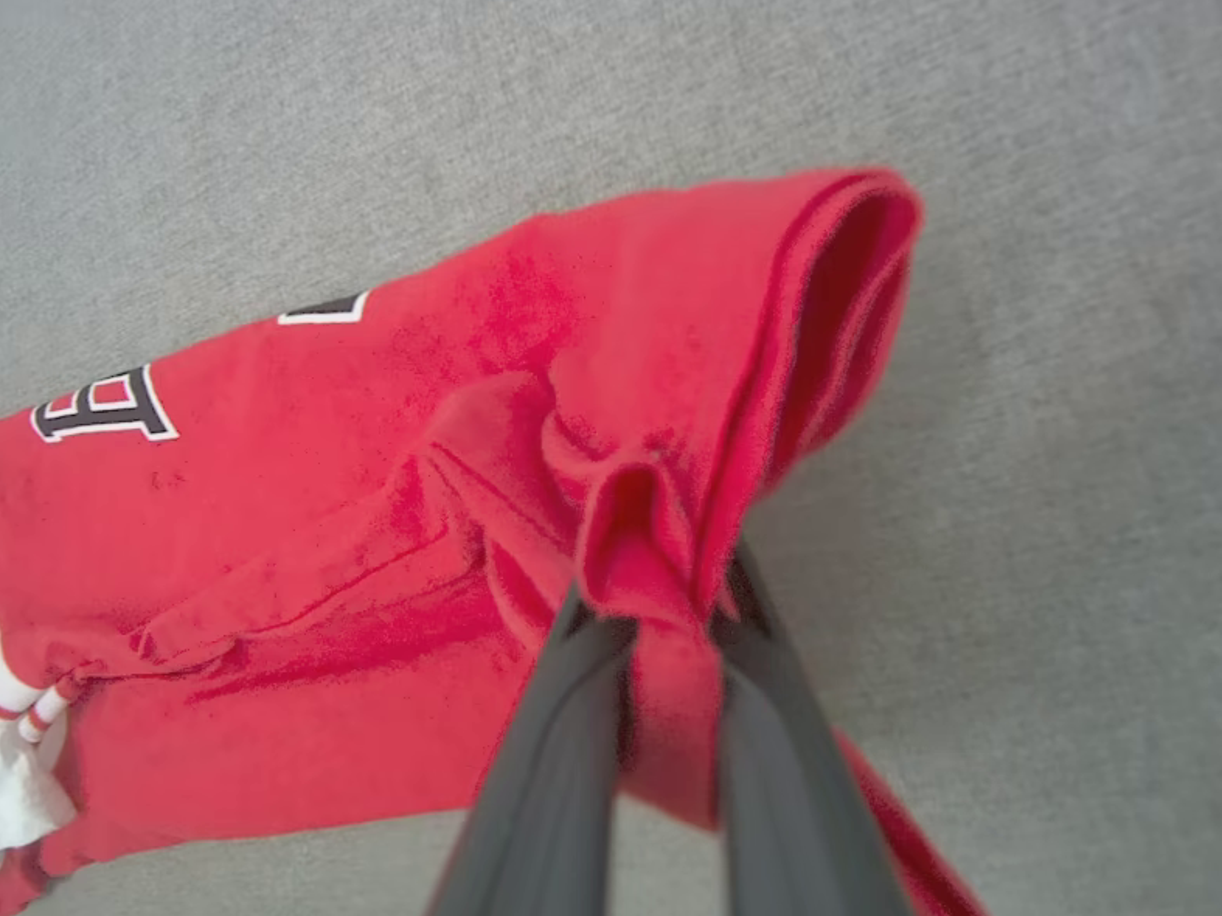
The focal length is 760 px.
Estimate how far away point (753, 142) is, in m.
0.161
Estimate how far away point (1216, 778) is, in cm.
13.6
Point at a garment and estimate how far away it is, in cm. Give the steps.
Pixel: (244, 558)
Edge pixels: (350, 295), (425, 810)
Apparent size = √((425 − 350)² + (810 − 295)²) = 520 px
Physical size ≈ 13.4 cm
Distance from the camera = focal length × physical size / apparent size = 760 × 13.4 / 520 = 19.6 cm
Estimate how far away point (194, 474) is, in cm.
21.7
